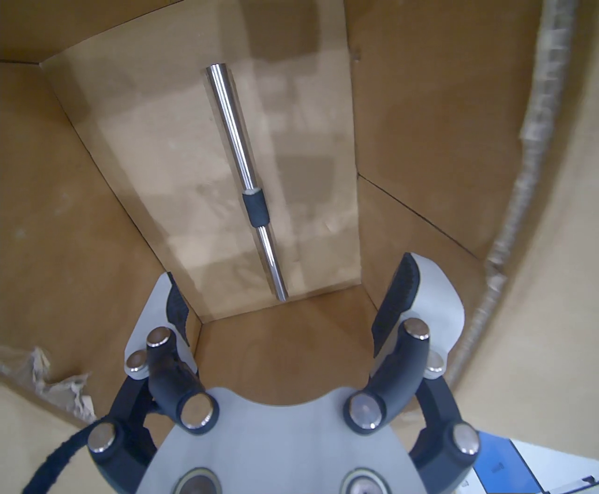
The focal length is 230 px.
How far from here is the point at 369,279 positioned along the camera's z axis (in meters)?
0.256

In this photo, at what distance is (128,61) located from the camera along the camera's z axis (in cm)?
14.9

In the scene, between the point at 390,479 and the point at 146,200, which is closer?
the point at 390,479

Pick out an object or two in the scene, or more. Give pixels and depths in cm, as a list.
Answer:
- metal rod (232,126): 17.0 cm

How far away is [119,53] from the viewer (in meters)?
0.145

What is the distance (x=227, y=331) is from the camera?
0.285 m

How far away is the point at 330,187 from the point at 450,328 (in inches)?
6.43

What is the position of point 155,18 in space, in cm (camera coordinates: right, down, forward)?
(-8.9, -15.8, 13.5)

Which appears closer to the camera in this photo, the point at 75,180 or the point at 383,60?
the point at 383,60

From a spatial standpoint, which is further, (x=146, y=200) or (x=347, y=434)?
(x=146, y=200)

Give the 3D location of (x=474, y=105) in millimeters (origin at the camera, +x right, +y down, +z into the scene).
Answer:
(66, -52, 72)

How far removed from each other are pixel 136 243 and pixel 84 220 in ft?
0.175

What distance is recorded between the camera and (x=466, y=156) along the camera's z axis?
0.083 metres

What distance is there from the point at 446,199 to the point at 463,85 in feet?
0.152

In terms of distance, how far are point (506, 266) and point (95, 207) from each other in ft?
0.850

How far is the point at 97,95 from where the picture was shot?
0.157 m

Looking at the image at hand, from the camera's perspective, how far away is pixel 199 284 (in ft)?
0.877

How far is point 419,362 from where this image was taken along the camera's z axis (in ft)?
0.223
